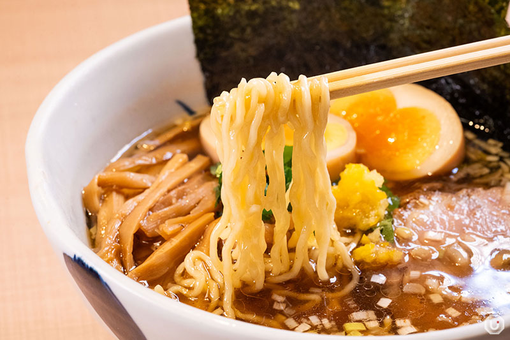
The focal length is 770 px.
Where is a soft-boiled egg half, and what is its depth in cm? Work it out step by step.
Position in the image: (332, 138)
Endpoints: (201, 138), (355, 145)
Span in the image = √((355 − 201)² + (145 − 138)²) = 154 px
Actual span ≈ 5.2 cm
Distance = focal length × actual span ÷ span in the image = 770 × 5.2 ÷ 154 = 26.0 cm
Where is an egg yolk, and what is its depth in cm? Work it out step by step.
Position in the image: (389, 130)
Endpoints: (333, 101), (432, 152)
Span in the image = √((432 − 333)² + (152 − 101)²) = 111 px
Actual span ≈ 3.9 cm
Distance = focal length × actual span ÷ span in the image = 770 × 3.9 ÷ 111 = 27.1 cm
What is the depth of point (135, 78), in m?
0.266
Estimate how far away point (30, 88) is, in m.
0.320
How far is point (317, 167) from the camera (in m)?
0.208
